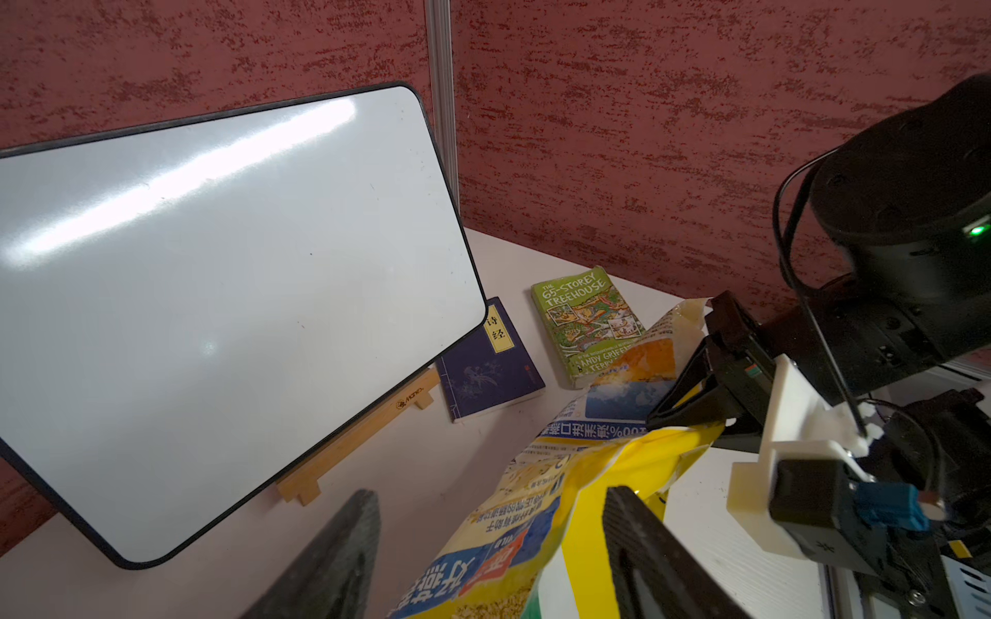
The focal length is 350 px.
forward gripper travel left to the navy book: 329 mm
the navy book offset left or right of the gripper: left 2 mm
